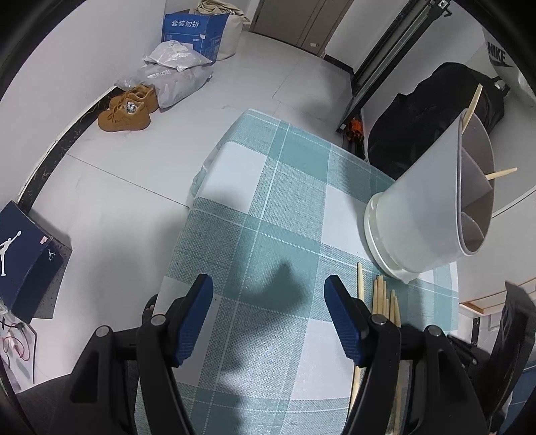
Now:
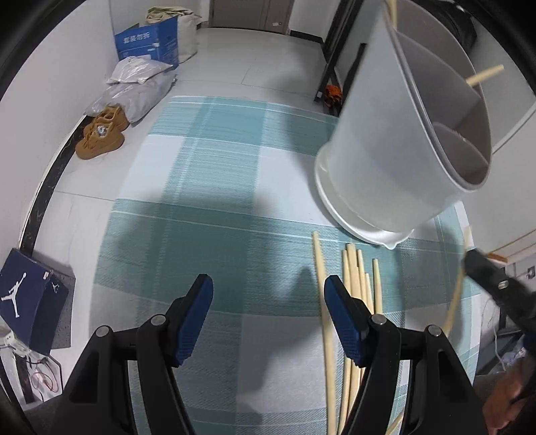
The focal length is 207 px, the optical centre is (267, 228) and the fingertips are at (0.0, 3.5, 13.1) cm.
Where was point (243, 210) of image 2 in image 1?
[315, 238]
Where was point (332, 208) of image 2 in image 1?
[374, 247]
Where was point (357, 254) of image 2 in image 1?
[383, 284]
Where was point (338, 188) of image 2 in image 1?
[382, 235]
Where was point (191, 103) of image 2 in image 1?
[268, 123]
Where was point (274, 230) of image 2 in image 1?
[334, 256]
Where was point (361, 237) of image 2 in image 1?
[388, 271]
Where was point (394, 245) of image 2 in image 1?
[408, 281]
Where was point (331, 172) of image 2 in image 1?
[379, 221]
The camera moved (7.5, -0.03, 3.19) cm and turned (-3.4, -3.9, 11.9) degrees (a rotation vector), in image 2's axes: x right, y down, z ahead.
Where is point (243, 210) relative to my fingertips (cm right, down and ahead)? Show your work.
Same point in image 1: (315, 238)
Lens distortion: small
With the camera's turn undone = (315, 238) rotated by (3.4, 3.9, -11.9) degrees = (330, 214)
Parallax in x = 330 - 243 = 87 px
Pixels from centre = 330 - 267 = 63 px
Depth = (focal length * move right - pixels from centre * move ahead) / parallax = (207 * 7.5 - 63 * 3.19) / 87 = (1552.5 - 200.97) / 87 = 1351.53 / 87 = 15.5 cm
Right of the camera = (x - centre x) * depth / focal length = (243 - 267) * 15.5 / 207 = -1.8 cm
Down from the camera = (y - centre y) * depth / focal length = (210 - 228) * 15.5 / 207 = -1.3 cm
Offset = (right, down, depth) - fingertips = (-1.8, -1.3, 15.5) - (0.0, 3.5, 13.1) = (-1.8, -4.8, 2.4) cm
If I closed now, would that point be between the fingertips? no
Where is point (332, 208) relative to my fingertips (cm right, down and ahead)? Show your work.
Same point in image 1: (374, 247)
Lens distortion: too large to triangulate
Estimated depth ~ 15.5 cm
Right of the camera ~ 5.1 cm
Down from the camera ~ -1.6 cm
Offset = (right, down, depth) - fingertips = (5.1, -1.6, 15.5) - (0.0, 3.5, 13.1) = (5.1, -5.1, 2.4) cm
If I closed now, would that point be between the fingertips? no
